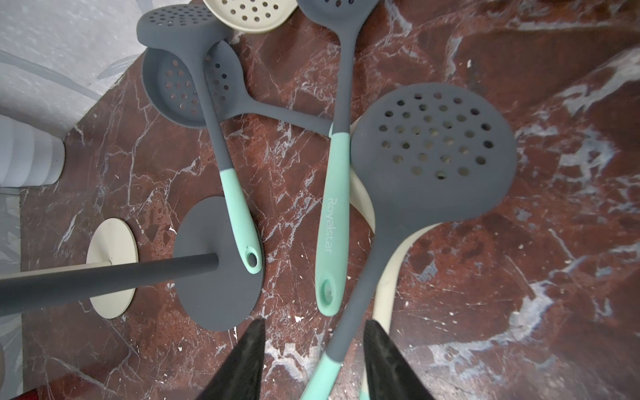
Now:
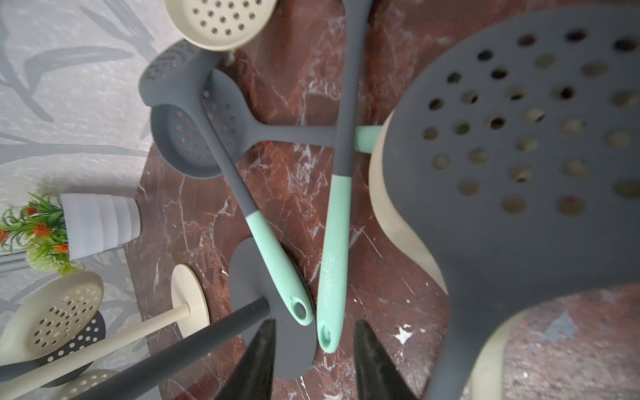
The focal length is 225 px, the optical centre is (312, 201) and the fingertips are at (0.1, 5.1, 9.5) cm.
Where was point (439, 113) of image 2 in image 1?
[390, 118]
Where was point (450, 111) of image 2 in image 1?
[396, 119]
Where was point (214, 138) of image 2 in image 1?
[207, 94]
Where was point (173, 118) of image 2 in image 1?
[167, 64]
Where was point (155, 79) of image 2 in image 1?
[160, 25]
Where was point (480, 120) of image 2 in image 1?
[410, 128]
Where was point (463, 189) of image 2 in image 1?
[395, 160]
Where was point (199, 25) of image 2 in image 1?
[221, 1]
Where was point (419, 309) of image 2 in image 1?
[350, 261]
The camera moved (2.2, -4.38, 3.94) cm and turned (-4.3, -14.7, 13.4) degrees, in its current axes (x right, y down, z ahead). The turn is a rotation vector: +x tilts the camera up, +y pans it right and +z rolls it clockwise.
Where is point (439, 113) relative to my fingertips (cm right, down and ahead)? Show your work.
In image 1: (390, 118)
Lens distortion: small
With the camera's turn undone = (390, 118) rotated by (4.3, 14.7, -13.4) degrees = (438, 60)
Disparity in y = 60 - 113 = -53 px
Pixels from centre = 60 - 201 = -141 px
Depth = (focal length · move down - pixels from centre · move ahead) / disparity = (225 · (-4.38) - (-141) · 3.94) / (-53) = (-985.5 - (-555.54)) / (-53) = -429.96 / (-53) = 8.1 cm
Right of the camera ≈ 4.6 cm
Down from the camera ≈ -3.0 cm
From the fingertips = (right, down, depth) - fingertips = (4.6, -3.0, 8.1) - (0.1, 5.1, 9.5) = (4.5, -8.1, -1.4) cm
If I closed now, would that point be between the fingertips? no
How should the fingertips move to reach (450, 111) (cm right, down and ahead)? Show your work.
In image 1: (396, 119)
Lens distortion: small
With the camera's turn undone = (396, 119) rotated by (4.3, 14.7, -13.4) degrees = (446, 59)
Disparity in y = 59 - 111 = -52 px
Pixels from centre = 59 - 201 = -142 px
Depth = (focal length · move down - pixels from centre · move ahead) / disparity = (225 · (-4.38) - (-142) · 3.94) / (-52) = (-985.5 - (-559.48)) / (-52) = -426.02 / (-52) = 8.2 cm
Right of the camera ≈ 5.1 cm
Down from the camera ≈ -3.1 cm
From the fingertips = (right, down, depth) - fingertips = (5.1, -3.1, 8.2) - (0.1, 5.1, 9.5) = (5.0, -8.2, -1.3) cm
If I closed now, would that point be between the fingertips? no
